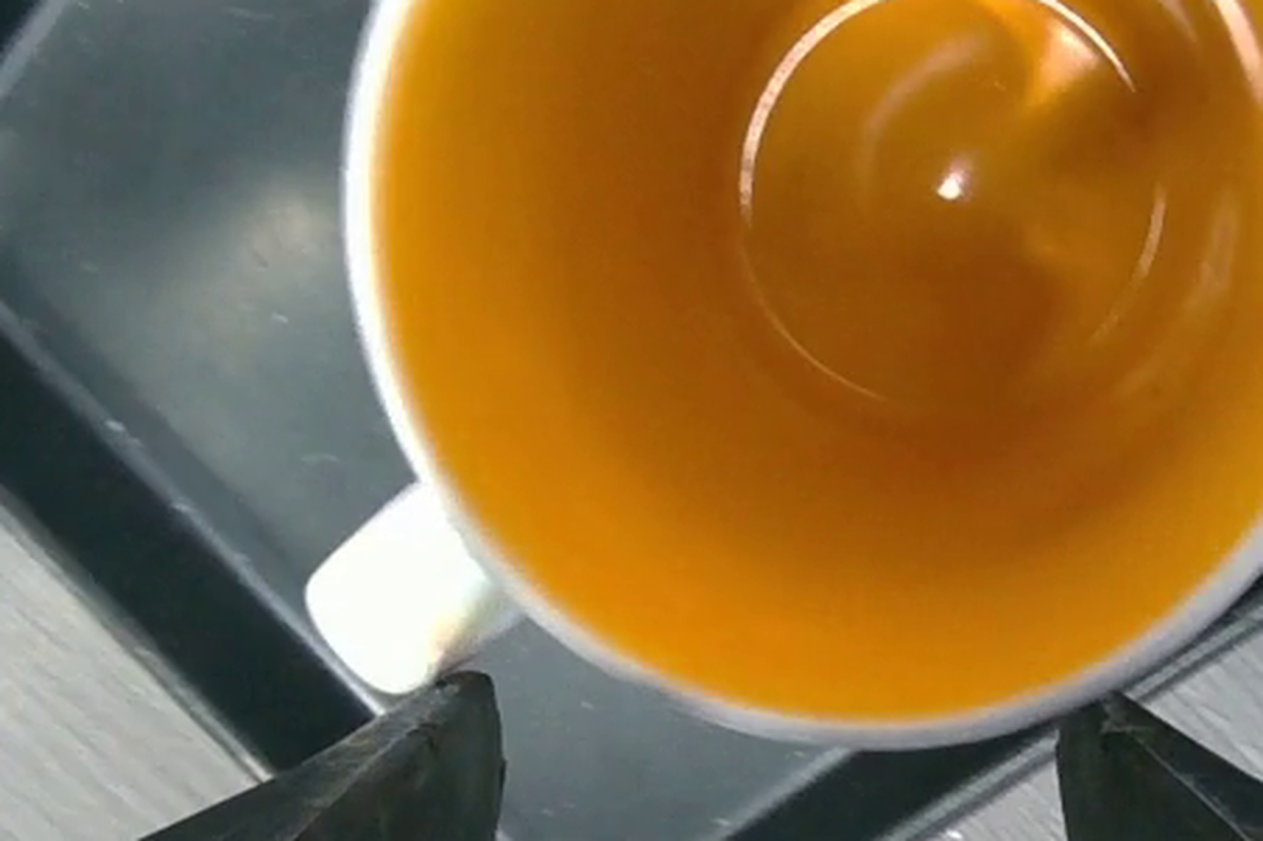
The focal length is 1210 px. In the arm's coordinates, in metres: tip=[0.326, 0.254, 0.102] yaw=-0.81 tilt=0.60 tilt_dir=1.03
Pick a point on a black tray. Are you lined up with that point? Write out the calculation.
Black tray: at (54, 185)
Going straight down, the gripper lands at: (866, 528)
Gap right in the image ≈ -0.165 m
Gap up in the image ≈ 0.065 m
Image right, in the arm's axes = (cos(yaw), sin(yaw)) = (cos(-0.81), sin(-0.81)) = (0.689, -0.724)
Image up, in the arm's axes = (-sin(yaw), cos(yaw)) = (0.724, 0.689)
Move = gap right × image right + gap up × image up = -0.165 × (0.689, -0.724) + 0.065 × (0.724, 0.689) = (-0.067, 0.164) m
Target = tip + move = (0.326, 0.254) + (-0.067, 0.164) = (0.259, 0.418) m
Length of the move = √((-0.067)² + 0.164²) = 0.177 m
Lined up (within 0.02 m)? 0.177 ≥ 0.02, so no
